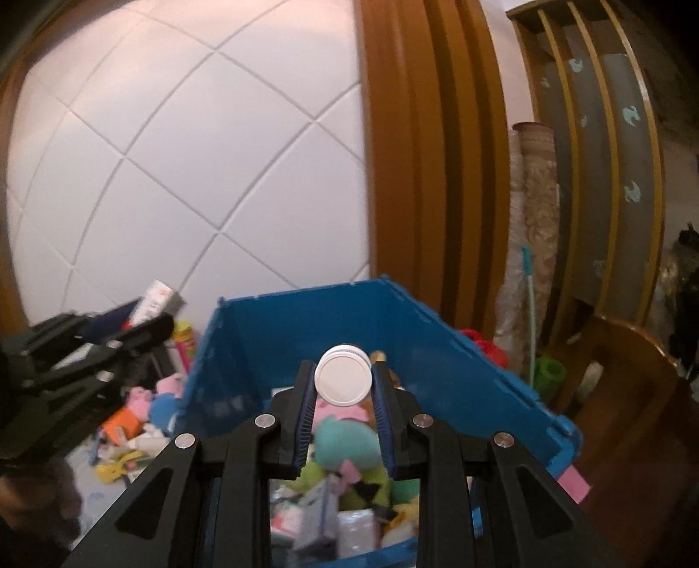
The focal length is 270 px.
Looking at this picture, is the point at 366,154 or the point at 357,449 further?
the point at 366,154

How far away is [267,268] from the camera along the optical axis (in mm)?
781

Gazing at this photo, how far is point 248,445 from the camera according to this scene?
63 millimetres

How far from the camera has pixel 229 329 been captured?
553 millimetres

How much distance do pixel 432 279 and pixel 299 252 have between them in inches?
15.87

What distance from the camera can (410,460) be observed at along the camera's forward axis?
0.214 ft

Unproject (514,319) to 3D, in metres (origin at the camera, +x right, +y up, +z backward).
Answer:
(0.687, -0.089, -0.932)

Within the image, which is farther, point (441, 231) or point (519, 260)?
point (519, 260)

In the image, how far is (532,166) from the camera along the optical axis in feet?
2.44

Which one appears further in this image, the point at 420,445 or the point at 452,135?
the point at 452,135

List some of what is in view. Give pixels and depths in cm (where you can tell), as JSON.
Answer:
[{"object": "wooden chair", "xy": [629, 393]}, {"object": "box", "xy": [158, 300]}, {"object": "white-capped bottle", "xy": [343, 375], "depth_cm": 10.8}]

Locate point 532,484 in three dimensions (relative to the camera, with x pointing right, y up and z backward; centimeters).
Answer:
(4.9, -4.9, -4.4)

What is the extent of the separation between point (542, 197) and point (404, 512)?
1.07 metres

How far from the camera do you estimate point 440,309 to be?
827 millimetres

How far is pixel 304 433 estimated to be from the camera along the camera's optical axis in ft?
0.26

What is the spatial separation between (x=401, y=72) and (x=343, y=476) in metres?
0.94

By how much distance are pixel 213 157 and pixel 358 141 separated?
0.43 m

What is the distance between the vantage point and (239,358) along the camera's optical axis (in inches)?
22.61
